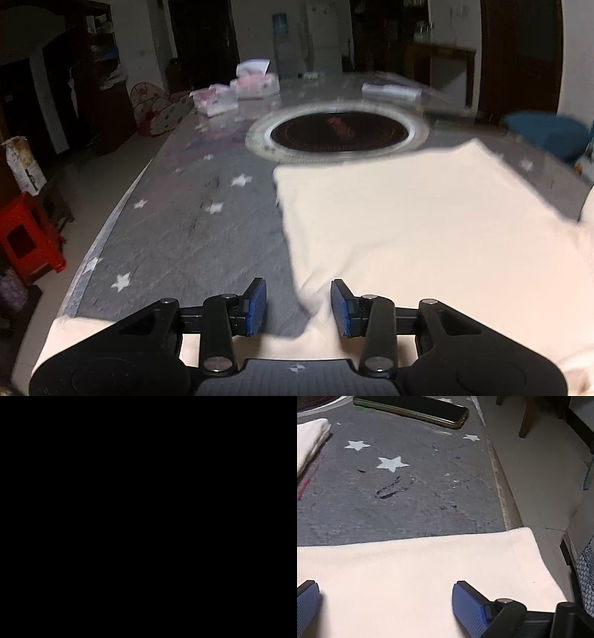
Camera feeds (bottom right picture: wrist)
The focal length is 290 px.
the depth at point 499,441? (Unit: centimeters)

Approximately 202.6 cm

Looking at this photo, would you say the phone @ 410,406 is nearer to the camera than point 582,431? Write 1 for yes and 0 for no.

1

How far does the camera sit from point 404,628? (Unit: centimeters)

Approximately 15.2 cm

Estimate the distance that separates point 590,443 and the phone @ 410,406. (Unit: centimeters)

Approximately 245.4 cm

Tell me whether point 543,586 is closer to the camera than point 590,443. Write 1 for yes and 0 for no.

1

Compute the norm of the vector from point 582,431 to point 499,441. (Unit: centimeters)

Approximately 108.8 cm

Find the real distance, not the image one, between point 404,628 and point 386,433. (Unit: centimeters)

Approximately 24.7 cm

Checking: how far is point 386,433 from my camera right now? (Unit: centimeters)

Approximately 33.1 cm

